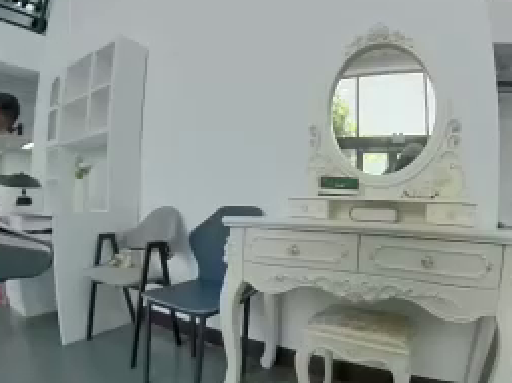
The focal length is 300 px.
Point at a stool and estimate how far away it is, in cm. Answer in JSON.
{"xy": [349, 333], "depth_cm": 73.9}
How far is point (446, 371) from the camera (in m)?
0.898
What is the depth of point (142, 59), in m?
1.411
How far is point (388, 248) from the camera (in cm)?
62.8
